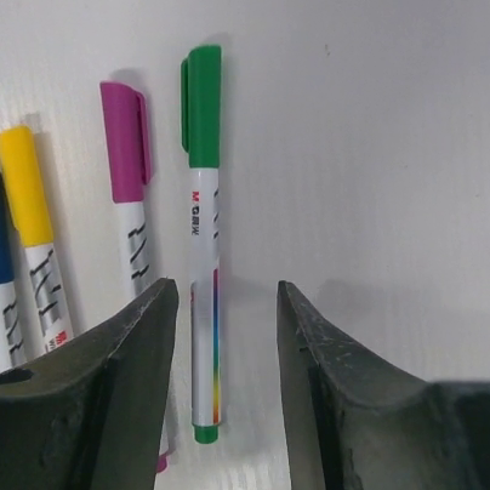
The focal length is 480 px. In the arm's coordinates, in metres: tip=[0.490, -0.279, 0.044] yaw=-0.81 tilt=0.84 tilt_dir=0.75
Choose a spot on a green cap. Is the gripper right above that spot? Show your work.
Green cap: at (200, 72)
Where the gripper would land: (249, 283)
Gap right in the picture ~ -0.016 m
Gap up in the picture ~ 0.073 m
Picture right, in the arm's axes = (cos(yaw), sin(yaw)) = (cos(-0.81), sin(-0.81)) = (0.689, -0.724)
Picture up, in the arm's axes = (-sin(yaw), cos(yaw)) = (0.724, 0.689)
Move = gap right * picture right + gap up * picture up = -0.016 * (0.689, -0.724) + 0.073 * (0.724, 0.689) = (0.042, 0.062) m
Goal = tip + move = (0.490, -0.279) + (0.042, 0.062) = (0.532, -0.217) m
Distance to move = sqrt(0.042**2 + 0.062**2) = 0.075 m
Lined up (within 0.02 m)? 0.075 >= 0.02, so no
